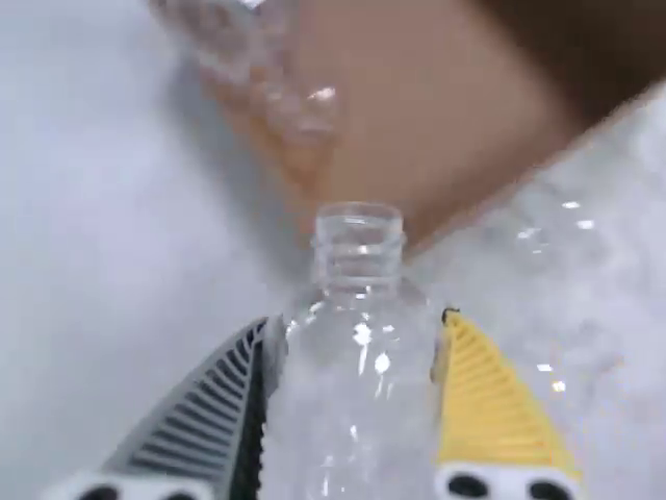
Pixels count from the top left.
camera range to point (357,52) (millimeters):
228
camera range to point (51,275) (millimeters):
236
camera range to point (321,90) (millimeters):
227
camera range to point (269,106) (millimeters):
228
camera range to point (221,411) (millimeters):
91
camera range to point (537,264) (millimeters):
205
